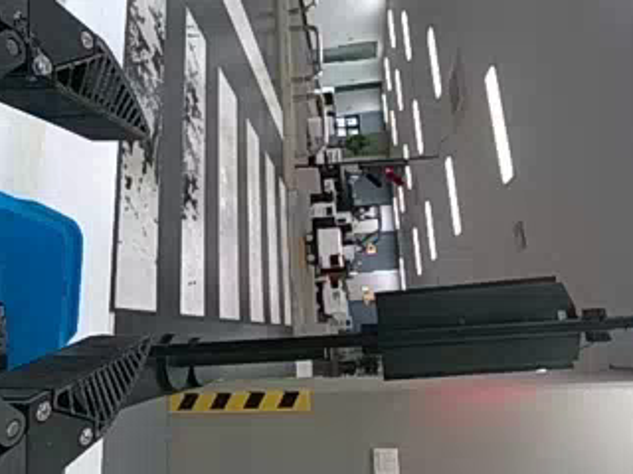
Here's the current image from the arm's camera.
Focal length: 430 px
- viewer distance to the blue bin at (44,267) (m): 0.42
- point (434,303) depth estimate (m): 1.67
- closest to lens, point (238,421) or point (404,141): point (238,421)
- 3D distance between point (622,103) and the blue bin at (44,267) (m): 3.11
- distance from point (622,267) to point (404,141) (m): 6.48
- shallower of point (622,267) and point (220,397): point (220,397)
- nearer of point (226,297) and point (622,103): point (622,103)
